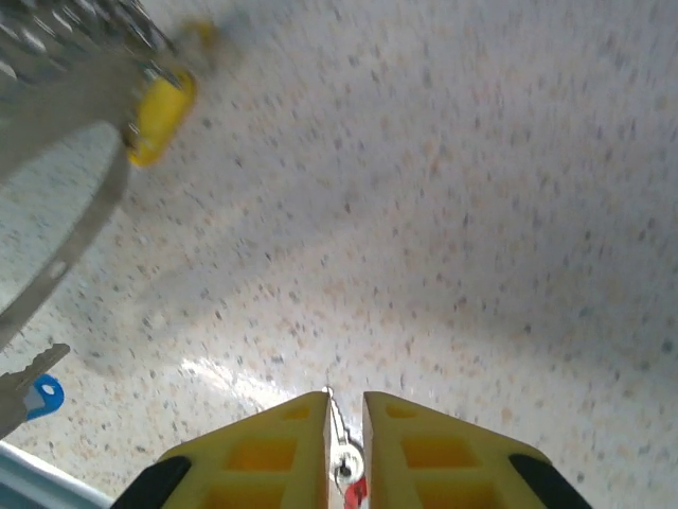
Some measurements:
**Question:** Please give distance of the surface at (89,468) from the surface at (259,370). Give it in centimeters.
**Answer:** about 10.8 centimetres

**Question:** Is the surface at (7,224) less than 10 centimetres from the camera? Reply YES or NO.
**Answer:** NO

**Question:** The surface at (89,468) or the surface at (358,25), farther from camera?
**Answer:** the surface at (89,468)

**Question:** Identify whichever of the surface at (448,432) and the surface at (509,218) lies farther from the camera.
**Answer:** the surface at (509,218)

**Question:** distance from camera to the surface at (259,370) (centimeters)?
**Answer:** about 18.2 centimetres

